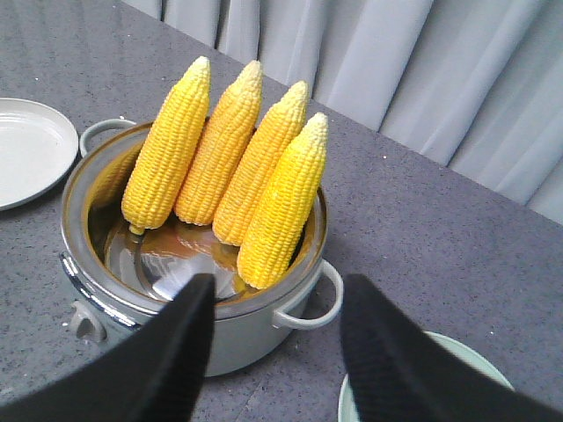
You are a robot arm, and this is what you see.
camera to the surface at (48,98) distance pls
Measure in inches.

about 25.5 inches

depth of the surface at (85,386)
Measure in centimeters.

about 6.6 centimeters

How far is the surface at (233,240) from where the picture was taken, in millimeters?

about 443 millimeters

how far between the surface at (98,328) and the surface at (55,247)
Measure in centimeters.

about 18.6 centimeters

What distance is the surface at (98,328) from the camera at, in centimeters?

about 34.3 centimeters

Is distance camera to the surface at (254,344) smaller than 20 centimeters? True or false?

false

